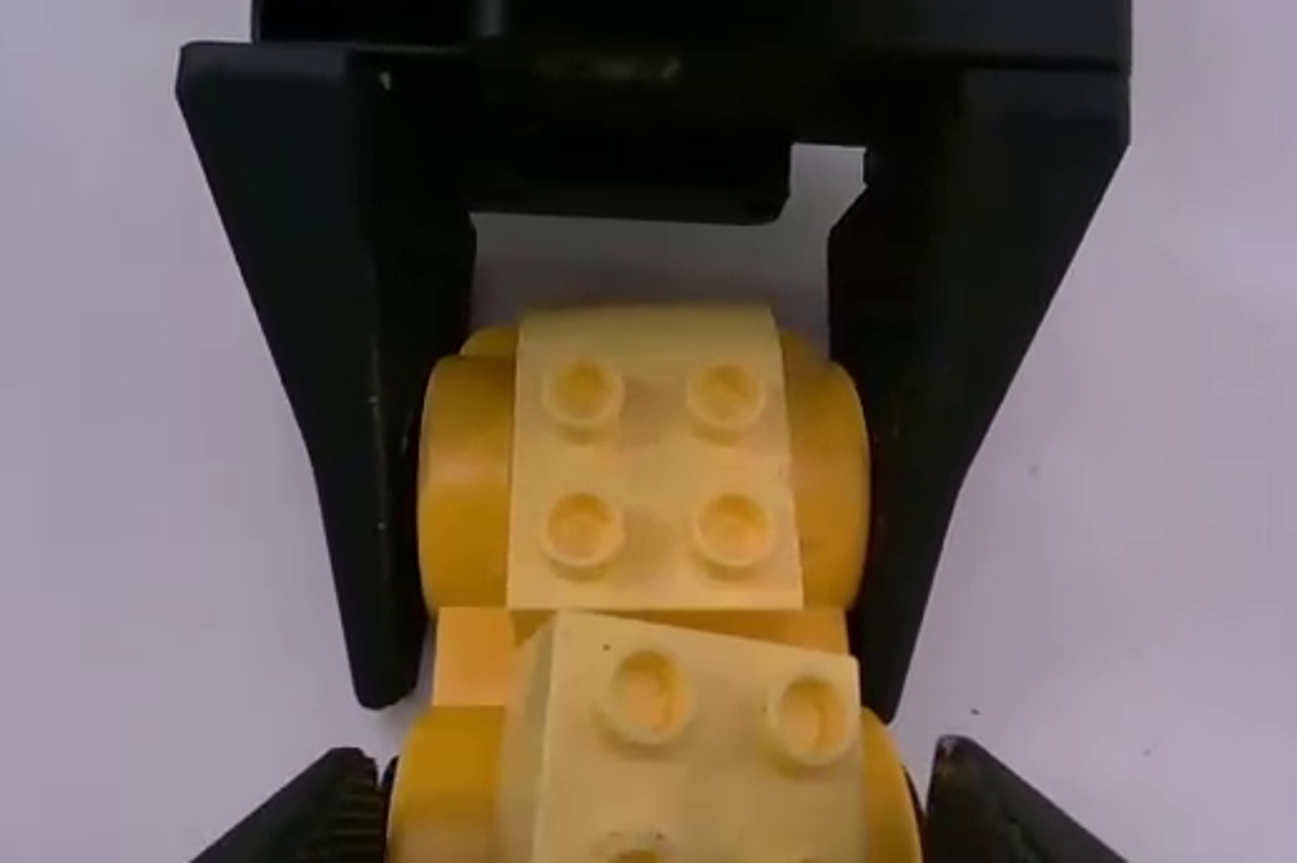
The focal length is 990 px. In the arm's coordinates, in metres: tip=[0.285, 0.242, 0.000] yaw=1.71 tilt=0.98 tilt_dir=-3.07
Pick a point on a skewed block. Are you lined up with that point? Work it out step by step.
Skewed block: pixel (693, 831)
Spot straight below the gripper: (652, 799)
Gap right in the image ≈ 0.003 m
Gap up in the image ≈ -0.005 m
Image right, in the arm's axes = (cos(yaw), sin(yaw)) = (cos(1.71), sin(1.71)) = (-0.139, 0.990)
Image up, in the arm's axes = (-sin(yaw), cos(yaw)) = (-0.990, -0.139)
Move = gap right * image right + gap up * image up = 0.003 * (-0.139, 0.990) + (-0.005) * (-0.990, -0.139) = (0.005, 0.004) m
New position = tip + move = (0.285, 0.242) + (0.005, 0.004) = (0.290, 0.246) m
Length of the move = sqrt(0.005^2 + 0.004^2) = 0.006 m
Lined up (within 0.02 m)? 0.006 < 0.02, so yes
